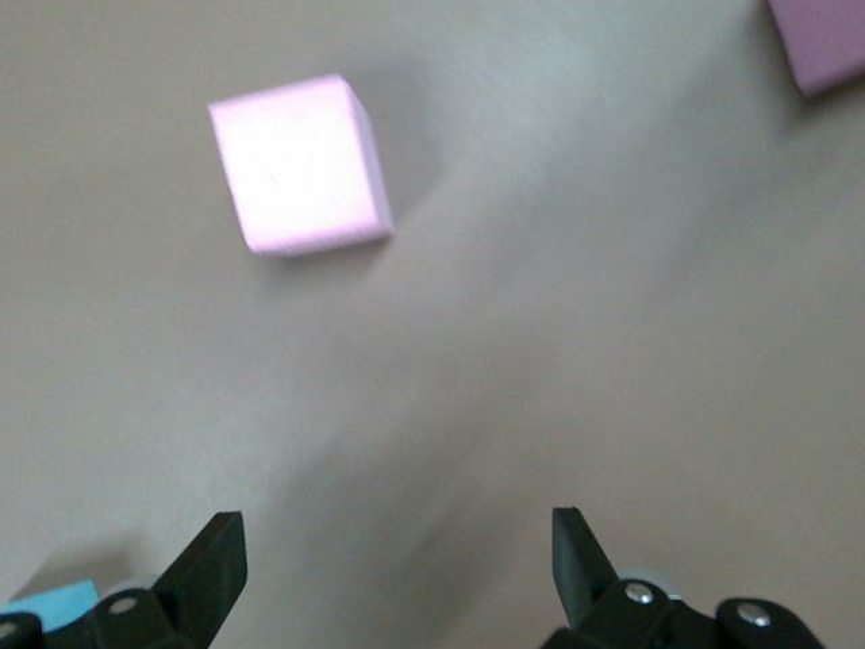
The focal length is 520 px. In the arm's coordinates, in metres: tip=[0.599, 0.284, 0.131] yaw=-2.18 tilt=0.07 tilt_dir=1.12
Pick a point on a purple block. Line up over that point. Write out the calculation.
Purple block: pixel (821, 30)
Spot straight below the gripper: (429, 402)
Gap right in the picture ≈ 0.190 m
Gap up in the picture ≈ 0.186 m
Picture right, in the arm's axes = (cos(yaw), sin(yaw)) = (cos(-2.18), sin(-2.18)) = (-0.572, -0.820)
Picture up, in the arm's axes = (-sin(yaw), cos(yaw)) = (0.820, -0.572)
Move = gap right * picture right + gap up * picture up = 0.190 * (-0.572, -0.820) + 0.186 * (0.820, -0.572) = (0.044, -0.262) m
Goal = tip + move = (0.599, 0.284) + (0.044, -0.262) = (0.643, 0.022) m
Distance to move = sqrt(0.044^2 + (-0.262)^2) = 0.266 m
Already lined up (within 0.02 m)? 0.266 >= 0.02, so no
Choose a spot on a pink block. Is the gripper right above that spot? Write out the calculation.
Pink block: pixel (295, 142)
Spot straight below the gripper: (429, 402)
Gap right in the picture ≈ -0.054 m
Gap up in the picture ≈ 0.132 m
Picture right, in the arm's axes = (cos(yaw), sin(yaw)) = (cos(-2.18), sin(-2.18)) = (-0.572, -0.820)
Picture up, in the arm's axes = (-sin(yaw), cos(yaw)) = (0.820, -0.572)
Move = gap right * picture right + gap up * picture up = -0.054 * (-0.572, -0.820) + 0.132 * (0.820, -0.572) = (0.139, -0.031) m
Goal = tip + move = (0.599, 0.284) + (0.139, -0.031) = (0.738, 0.253) m
Distance to move = sqrt(0.139^2 + (-0.031)^2) = 0.142 m
Lined up (within 0.02 m)? 0.142 >= 0.02, so no
